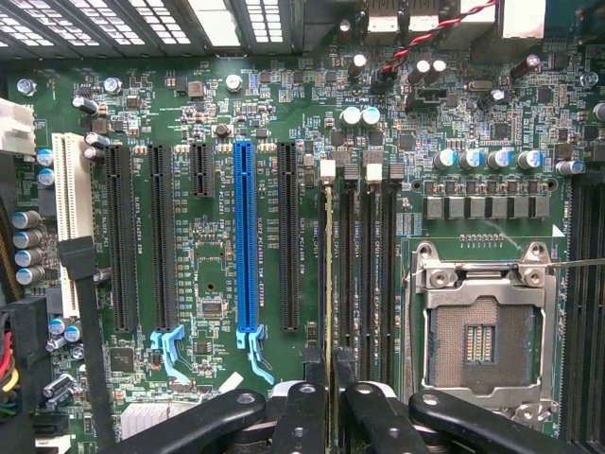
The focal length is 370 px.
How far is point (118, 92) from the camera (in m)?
0.180
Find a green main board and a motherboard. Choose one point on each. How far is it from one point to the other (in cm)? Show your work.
Green main board: at (546, 98), depth: about 17.9 cm
Motherboard: at (276, 207), depth: about 18.4 cm
Gap in the image plane: about 14.2 cm
Depth gap = 18.4 - 17.9 = 0.5 cm
Total distance = sqrt(gap in the image plane^2 + depth gap^2) = sqrt(14.2^2 + 0.5^2) = 14.2 cm
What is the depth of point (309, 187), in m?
0.183
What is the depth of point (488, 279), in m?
0.182
